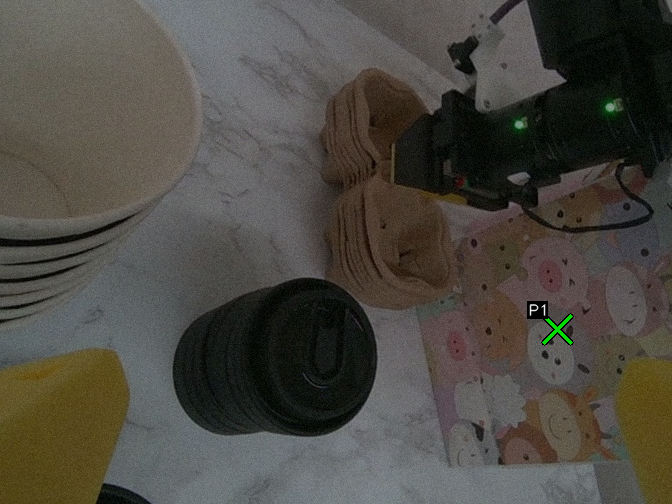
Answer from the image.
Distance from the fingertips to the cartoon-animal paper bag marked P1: 13.2 inches.
